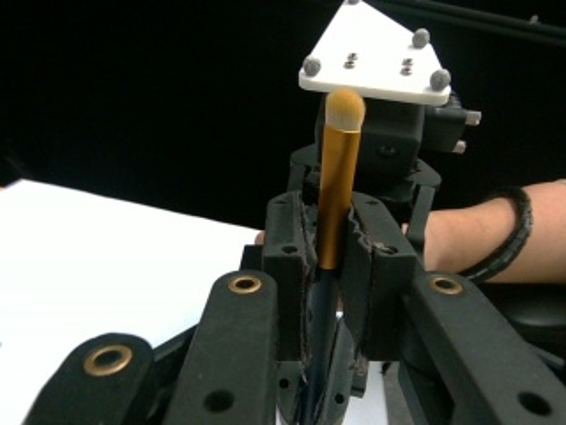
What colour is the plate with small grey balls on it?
The plate is white.
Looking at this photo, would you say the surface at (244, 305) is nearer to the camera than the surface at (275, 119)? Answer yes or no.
yes
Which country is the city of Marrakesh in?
Marrakesh is in Morocco.
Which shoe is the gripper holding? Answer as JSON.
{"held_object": "brush", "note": "The gripper is holding a brush, not a shoe."}
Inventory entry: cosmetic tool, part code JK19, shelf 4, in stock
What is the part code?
JK19
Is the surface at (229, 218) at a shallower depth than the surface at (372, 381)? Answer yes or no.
no
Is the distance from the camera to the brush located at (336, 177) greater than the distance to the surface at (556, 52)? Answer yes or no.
no
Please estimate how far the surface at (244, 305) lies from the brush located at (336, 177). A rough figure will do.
4 centimeters
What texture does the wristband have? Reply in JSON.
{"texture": "braided"}
